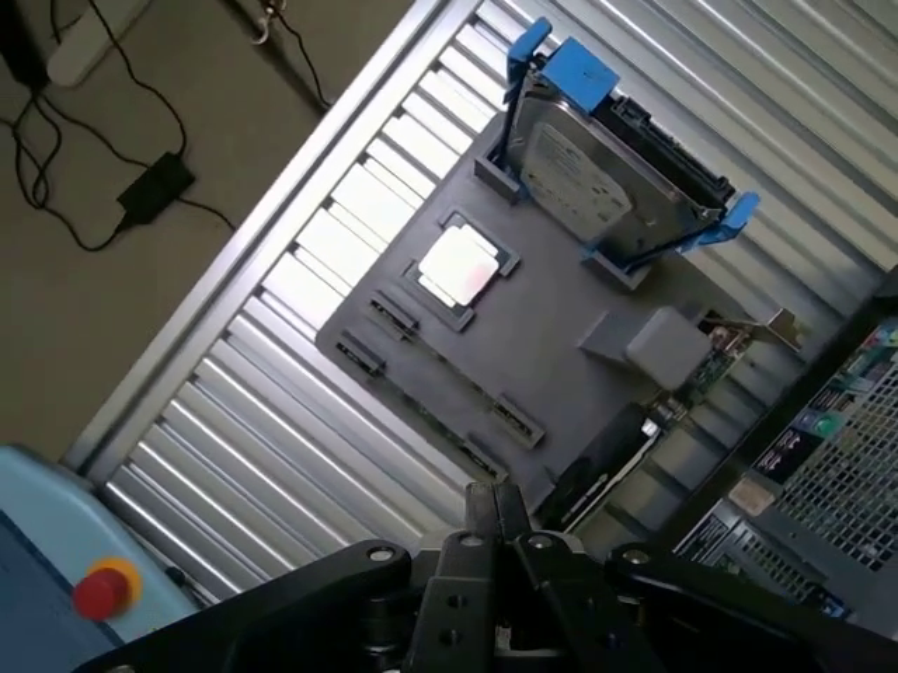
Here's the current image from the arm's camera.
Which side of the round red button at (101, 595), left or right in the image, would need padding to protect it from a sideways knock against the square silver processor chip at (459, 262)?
Right.
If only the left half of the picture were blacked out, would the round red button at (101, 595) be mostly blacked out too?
Yes.
